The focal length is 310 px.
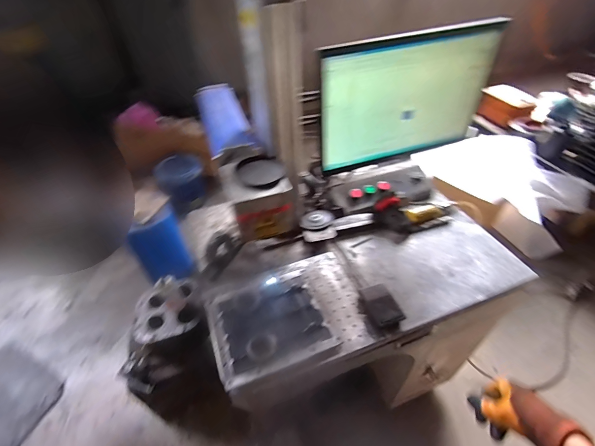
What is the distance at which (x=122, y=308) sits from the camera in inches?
74.82

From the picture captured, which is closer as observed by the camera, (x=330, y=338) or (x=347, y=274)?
(x=330, y=338)

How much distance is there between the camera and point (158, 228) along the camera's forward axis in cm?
158.9

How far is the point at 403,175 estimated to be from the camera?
39.15 inches

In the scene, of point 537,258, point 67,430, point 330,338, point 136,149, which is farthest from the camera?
point 136,149

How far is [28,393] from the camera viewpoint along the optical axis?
911 millimetres

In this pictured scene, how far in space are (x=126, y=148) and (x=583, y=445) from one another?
237.0cm

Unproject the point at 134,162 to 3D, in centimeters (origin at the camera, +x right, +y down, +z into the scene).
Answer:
(-109.4, -40.9, 207.9)

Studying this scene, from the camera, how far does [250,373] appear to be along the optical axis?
59.9 centimetres

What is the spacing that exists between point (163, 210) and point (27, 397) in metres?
0.913

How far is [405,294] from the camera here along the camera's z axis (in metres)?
0.740

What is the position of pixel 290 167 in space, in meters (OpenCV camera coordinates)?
(-0.016, -0.131, 0.731)

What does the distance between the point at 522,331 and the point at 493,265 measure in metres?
0.870

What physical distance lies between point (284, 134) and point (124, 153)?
5.903ft

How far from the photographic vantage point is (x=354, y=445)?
102.6cm

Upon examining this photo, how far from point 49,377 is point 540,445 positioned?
123.7 centimetres

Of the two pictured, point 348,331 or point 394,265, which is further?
point 394,265

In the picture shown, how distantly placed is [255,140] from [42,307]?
1642 mm

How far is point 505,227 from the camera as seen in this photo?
5.931ft

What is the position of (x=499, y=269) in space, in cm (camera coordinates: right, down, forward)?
(53.8, 12.3, 82.3)

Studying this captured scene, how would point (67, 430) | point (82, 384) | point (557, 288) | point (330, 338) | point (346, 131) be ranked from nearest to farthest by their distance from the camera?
point (330, 338), point (346, 131), point (67, 430), point (82, 384), point (557, 288)

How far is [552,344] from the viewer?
4.598 feet

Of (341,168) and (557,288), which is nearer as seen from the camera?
(341,168)
